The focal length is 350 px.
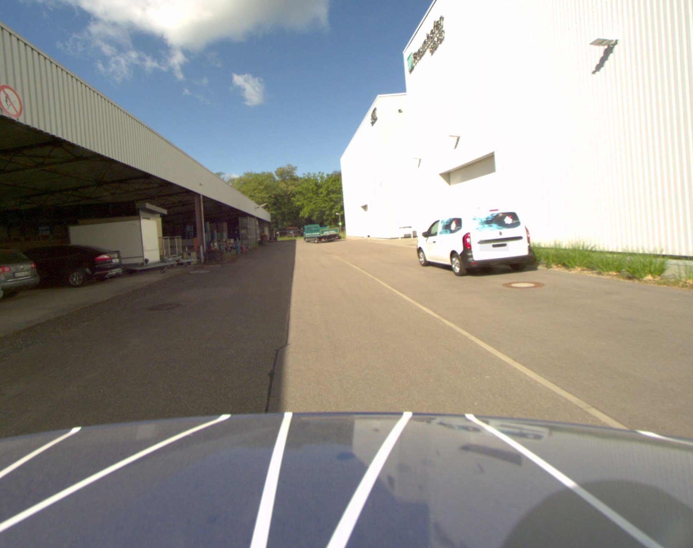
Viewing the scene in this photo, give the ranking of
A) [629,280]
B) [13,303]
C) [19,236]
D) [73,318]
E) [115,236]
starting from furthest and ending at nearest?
[19,236] → [115,236] → [13,303] → [629,280] → [73,318]

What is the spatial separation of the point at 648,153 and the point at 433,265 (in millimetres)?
5977

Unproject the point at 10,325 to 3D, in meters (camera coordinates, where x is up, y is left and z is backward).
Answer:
(-1.10, 6.94, -6.38)

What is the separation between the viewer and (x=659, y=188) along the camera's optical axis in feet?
32.9

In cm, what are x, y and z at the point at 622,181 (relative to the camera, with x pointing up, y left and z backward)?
(263, -746, -1101)

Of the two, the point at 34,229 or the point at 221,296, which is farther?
the point at 34,229

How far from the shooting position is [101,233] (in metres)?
12.9

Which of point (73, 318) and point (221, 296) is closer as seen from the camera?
point (73, 318)

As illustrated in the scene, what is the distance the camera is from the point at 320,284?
443 inches

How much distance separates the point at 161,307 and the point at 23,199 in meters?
17.0

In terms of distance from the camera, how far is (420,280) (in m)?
11.1

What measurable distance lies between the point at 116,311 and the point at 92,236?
774cm

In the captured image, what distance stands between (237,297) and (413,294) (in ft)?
14.6

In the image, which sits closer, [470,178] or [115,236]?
[115,236]

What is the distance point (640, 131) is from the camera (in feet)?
33.7

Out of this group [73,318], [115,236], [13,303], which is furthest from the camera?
[115,236]

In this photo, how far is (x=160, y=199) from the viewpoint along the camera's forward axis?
88.9 feet

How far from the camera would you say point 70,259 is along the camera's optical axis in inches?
411

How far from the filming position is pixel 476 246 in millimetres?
9665

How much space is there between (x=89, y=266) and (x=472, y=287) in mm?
12080

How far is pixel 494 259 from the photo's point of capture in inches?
382

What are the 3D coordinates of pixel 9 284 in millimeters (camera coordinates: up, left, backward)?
(-337, 8807, -7955)

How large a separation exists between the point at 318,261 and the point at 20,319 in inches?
535
